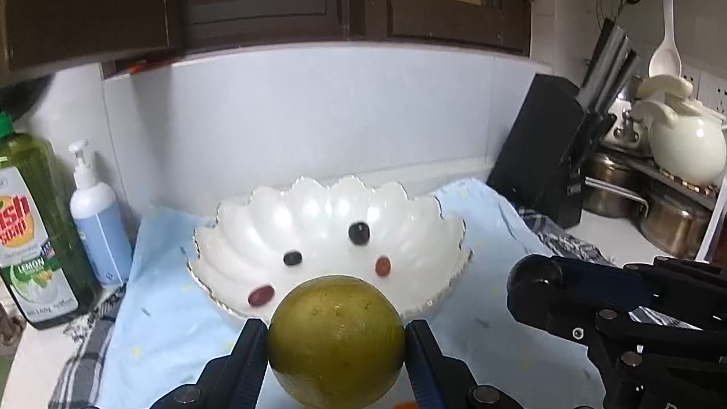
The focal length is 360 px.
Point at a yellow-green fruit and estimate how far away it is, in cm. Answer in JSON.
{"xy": [334, 343], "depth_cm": 9.9}
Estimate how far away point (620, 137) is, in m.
0.455
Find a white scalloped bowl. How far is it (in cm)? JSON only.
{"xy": [309, 218], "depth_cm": 46.7}
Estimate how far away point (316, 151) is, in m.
0.482
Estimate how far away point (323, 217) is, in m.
0.470
